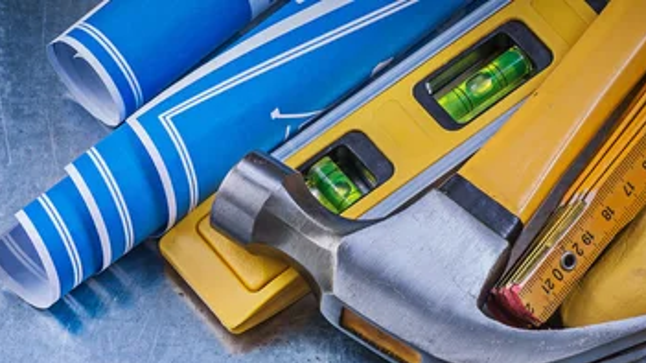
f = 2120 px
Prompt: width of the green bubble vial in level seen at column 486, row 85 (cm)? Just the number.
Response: 1.2

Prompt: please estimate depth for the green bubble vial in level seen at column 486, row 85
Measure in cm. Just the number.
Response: 69.3

